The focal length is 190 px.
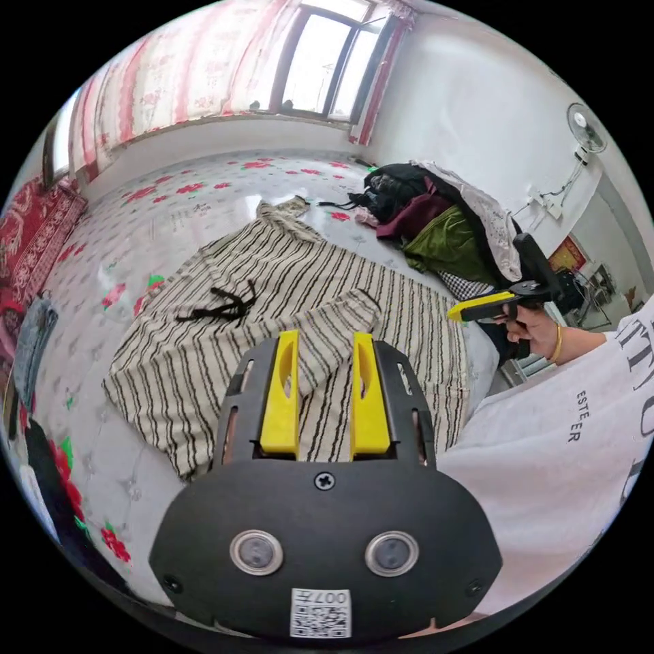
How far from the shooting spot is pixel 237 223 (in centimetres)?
48.1

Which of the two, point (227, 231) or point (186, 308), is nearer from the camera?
point (186, 308)

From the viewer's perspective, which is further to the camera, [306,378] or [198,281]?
[198,281]

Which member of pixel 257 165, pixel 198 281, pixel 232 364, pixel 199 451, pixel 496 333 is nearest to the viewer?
pixel 199 451

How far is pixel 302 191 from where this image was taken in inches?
27.93

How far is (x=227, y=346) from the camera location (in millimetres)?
277

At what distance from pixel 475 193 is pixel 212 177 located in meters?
1.193

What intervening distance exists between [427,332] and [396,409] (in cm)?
37.0

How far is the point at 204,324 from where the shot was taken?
0.289 meters

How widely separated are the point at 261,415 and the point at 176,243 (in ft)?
1.895

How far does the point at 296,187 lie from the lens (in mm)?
736

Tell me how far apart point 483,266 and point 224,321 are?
0.712 meters

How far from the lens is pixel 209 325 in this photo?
0.286m

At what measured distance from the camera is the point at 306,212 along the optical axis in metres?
0.586

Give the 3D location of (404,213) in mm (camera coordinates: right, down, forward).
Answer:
(234, -365, 503)

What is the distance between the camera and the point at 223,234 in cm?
44.2

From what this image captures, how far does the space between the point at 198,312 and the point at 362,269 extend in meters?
0.372

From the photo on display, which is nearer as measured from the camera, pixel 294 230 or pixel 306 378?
pixel 306 378

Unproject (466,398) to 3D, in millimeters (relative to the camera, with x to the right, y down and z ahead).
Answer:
(279, 135, 313)

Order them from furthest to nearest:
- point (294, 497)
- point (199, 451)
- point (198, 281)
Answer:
point (198, 281) > point (199, 451) > point (294, 497)

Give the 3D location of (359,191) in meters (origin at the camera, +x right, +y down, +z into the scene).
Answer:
(0.165, -0.757, 0.872)

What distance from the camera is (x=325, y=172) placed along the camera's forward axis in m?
1.020

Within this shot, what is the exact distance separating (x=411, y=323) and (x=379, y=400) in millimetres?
353
